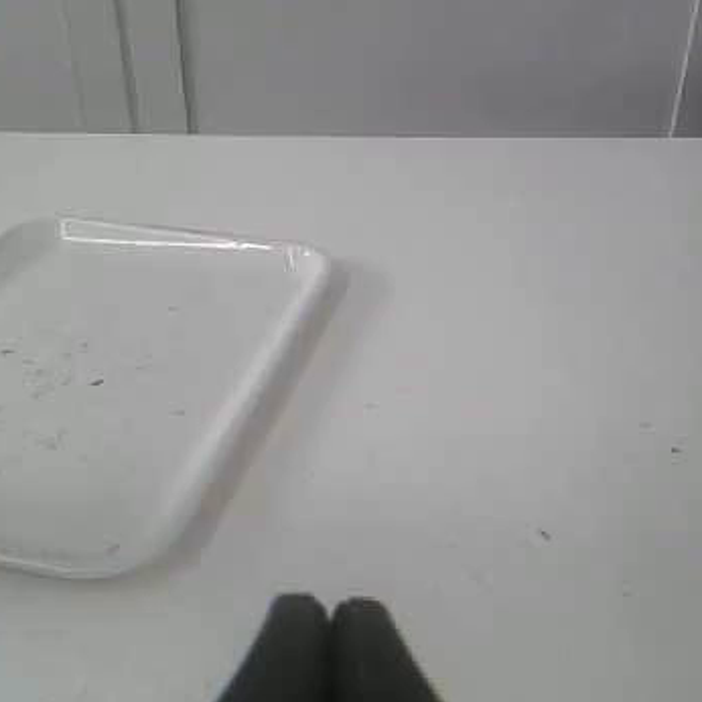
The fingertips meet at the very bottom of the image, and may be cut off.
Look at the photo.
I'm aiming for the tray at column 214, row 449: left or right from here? Left
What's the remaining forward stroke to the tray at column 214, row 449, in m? Roughly 0.279 m
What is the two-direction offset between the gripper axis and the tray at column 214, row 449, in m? Left by 0.043 m, then down by 0.087 m
